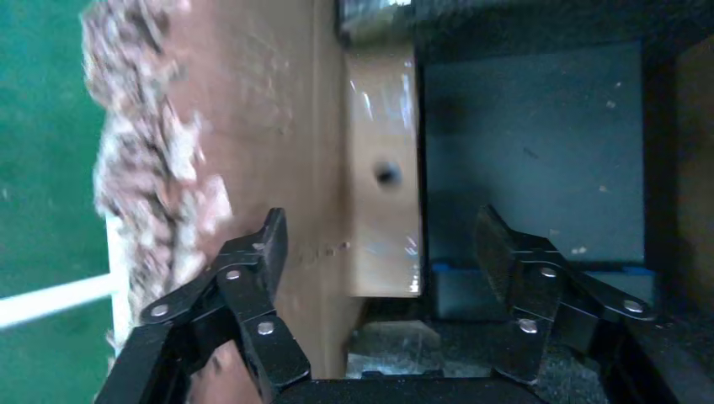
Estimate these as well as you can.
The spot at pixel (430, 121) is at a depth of 29.5 cm.
